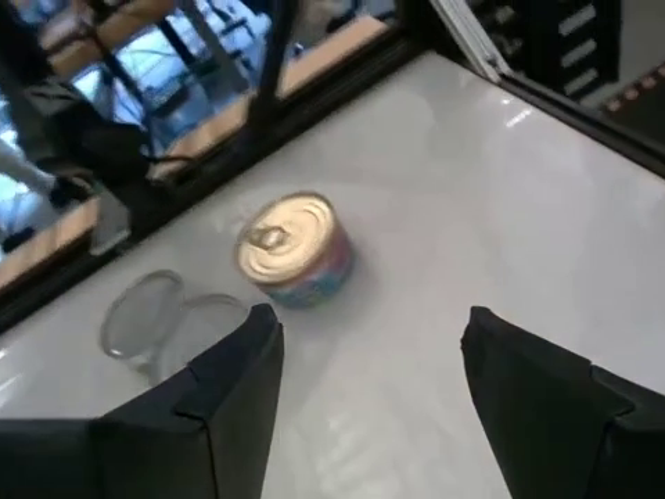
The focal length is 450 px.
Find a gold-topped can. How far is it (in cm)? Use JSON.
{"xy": [293, 247], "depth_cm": 32.7}
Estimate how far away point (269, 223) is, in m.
0.355
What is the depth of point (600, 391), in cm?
6.5
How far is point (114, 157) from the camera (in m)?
0.452
